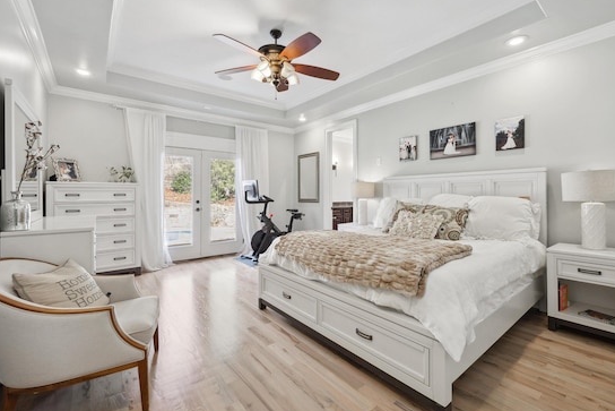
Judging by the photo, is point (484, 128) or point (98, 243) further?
point (98, 243)

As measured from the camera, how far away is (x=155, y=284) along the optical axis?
4.05m

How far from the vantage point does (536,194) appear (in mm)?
2878

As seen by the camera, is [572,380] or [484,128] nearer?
[572,380]

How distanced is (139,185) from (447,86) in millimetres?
4422

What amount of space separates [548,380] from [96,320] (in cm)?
267

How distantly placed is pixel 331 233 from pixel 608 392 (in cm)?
218

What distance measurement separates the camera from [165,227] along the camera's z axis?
5.03 metres

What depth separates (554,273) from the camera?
2446 millimetres

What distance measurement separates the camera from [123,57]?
375 cm

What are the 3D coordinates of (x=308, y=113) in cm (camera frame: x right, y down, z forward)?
(3, -166, 539)

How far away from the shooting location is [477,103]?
11.1 ft

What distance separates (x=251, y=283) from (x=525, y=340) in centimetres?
298

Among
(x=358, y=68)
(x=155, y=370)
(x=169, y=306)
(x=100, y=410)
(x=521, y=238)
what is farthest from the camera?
(x=358, y=68)

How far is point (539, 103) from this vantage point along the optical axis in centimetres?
291

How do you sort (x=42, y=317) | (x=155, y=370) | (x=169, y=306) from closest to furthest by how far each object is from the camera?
(x=42, y=317), (x=155, y=370), (x=169, y=306)

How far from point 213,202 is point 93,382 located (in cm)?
373

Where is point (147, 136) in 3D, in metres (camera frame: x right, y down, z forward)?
(-2.44, -1.07, 4.75)

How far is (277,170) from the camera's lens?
6307 millimetres

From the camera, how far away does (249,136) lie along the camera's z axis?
19.0 feet

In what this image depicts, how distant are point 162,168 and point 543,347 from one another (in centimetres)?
518

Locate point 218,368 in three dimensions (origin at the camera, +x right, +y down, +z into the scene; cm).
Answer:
(-60, 112, 214)
